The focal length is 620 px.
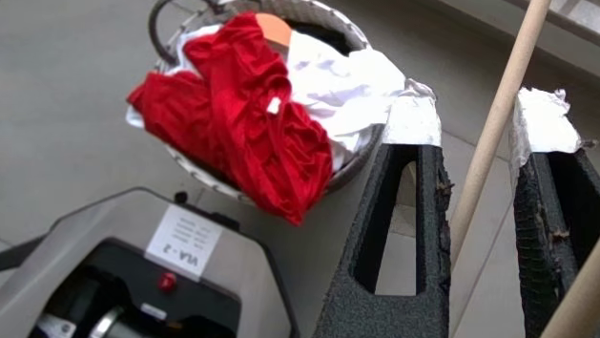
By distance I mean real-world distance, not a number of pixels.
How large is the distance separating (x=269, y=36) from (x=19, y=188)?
2.363ft

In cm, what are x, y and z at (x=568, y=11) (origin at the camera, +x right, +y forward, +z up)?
(49.6, 106.9, 29.1)

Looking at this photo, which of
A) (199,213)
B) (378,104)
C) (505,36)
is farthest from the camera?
(505,36)

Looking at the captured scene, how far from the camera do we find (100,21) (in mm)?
1481

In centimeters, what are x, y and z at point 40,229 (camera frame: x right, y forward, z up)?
(-52.6, 143.9, -12.3)

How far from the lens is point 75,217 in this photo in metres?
1.176

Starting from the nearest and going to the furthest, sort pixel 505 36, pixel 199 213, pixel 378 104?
1. pixel 378 104
2. pixel 199 213
3. pixel 505 36

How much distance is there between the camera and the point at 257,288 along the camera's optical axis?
1.108 metres

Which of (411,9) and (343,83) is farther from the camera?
(411,9)

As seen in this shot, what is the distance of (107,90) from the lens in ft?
4.792

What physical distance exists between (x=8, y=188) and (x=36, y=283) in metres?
0.382

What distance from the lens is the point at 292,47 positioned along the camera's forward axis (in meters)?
1.050

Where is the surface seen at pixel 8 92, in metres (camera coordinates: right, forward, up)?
(-0.617, 1.488, 0.171)

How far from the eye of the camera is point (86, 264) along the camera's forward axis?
1.158 meters

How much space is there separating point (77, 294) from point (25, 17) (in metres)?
0.679

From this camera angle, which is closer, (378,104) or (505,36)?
(378,104)

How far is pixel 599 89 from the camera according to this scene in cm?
130.3

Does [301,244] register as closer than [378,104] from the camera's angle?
No

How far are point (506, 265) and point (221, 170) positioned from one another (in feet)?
2.109

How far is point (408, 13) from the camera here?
4.559 feet

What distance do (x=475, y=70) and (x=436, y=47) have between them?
0.339 feet

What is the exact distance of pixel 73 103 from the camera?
146.7cm

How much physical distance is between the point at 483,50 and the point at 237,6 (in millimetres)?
578
